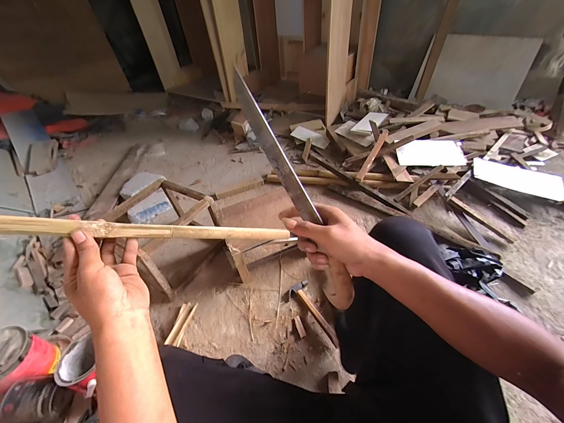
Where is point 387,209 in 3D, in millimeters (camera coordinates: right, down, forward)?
(483, -10, 1132)

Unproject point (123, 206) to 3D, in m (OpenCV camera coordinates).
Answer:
(-0.613, -0.018, 0.957)

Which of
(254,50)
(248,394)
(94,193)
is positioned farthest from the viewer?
(254,50)

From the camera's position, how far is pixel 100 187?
4.869 ft

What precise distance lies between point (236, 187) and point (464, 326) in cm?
119.8

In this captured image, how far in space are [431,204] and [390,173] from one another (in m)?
0.24

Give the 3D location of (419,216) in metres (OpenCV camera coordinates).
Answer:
(0.612, 0.023, 1.099)

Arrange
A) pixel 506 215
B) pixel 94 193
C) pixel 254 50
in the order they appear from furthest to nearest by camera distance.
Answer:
pixel 254 50 > pixel 94 193 > pixel 506 215

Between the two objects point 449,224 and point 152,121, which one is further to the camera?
point 152,121

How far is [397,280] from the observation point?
1.052 feet

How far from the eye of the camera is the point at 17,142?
5.937 feet

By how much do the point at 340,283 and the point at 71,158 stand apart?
2.18 m

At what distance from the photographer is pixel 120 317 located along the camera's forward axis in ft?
0.90

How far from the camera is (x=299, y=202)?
0.35 metres

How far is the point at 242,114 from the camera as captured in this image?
1.75 m

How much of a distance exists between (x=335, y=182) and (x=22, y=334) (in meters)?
1.28

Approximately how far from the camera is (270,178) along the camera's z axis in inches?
53.23

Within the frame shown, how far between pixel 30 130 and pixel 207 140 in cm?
135.7

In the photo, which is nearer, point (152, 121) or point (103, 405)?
point (103, 405)

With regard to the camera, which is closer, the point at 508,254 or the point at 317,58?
the point at 508,254

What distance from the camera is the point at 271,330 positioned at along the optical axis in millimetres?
834

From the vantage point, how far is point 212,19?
1738 millimetres

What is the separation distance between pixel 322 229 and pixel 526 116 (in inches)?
74.68
